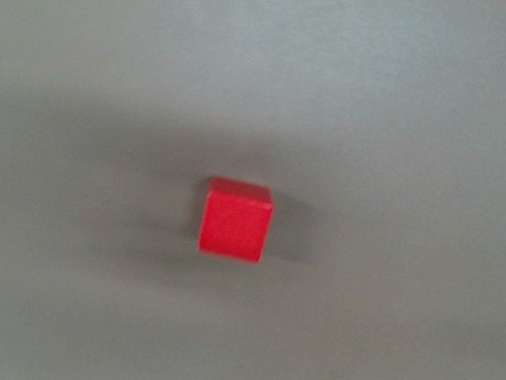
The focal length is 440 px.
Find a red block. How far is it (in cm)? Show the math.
Pixel: (238, 207)
Opposite edges: (204, 213), (267, 225)
Size in pixels = sqrt((267 - 204)**2 + (225 - 213)**2) = 64 px
Physical size ~ 4.7 cm
Distance from the camera = focal length * physical size / size in pixels = 440 * 4.7 / 64 = 32.3 cm
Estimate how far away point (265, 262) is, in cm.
38.4
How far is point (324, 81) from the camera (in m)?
0.326
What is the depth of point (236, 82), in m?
0.329
